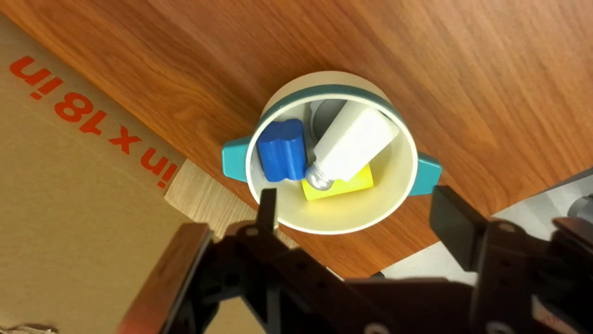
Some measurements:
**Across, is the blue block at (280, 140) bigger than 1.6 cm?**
Yes.

